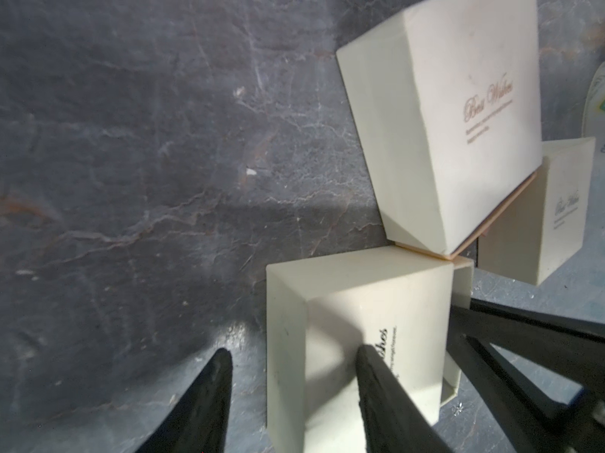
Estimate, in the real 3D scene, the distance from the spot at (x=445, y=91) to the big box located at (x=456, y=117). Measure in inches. 0.5 inches.
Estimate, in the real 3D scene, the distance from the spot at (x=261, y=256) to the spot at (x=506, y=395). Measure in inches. 5.2 inches.
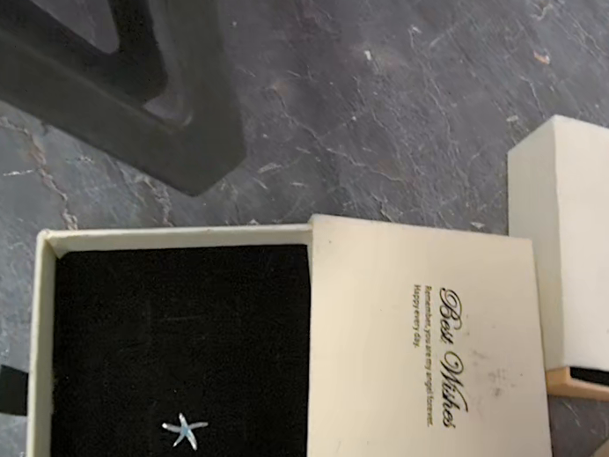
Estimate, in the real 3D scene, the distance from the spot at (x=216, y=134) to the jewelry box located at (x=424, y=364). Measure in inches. 3.6 inches.
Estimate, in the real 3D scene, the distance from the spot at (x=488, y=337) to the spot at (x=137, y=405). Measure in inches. 4.2 inches.
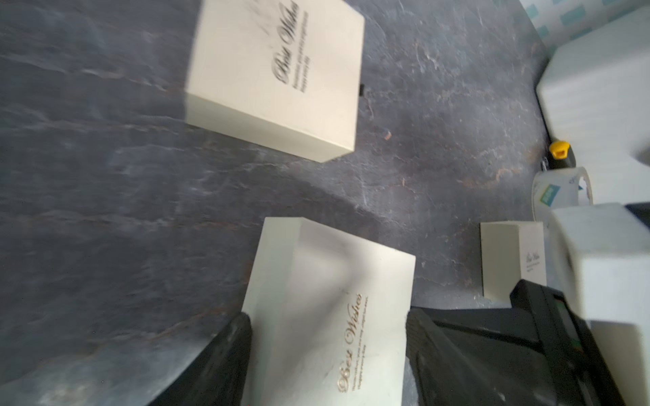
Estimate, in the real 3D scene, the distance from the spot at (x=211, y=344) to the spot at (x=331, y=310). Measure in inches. 1.9 inches.
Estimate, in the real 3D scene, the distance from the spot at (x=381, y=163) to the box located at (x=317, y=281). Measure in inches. 4.6 inches.
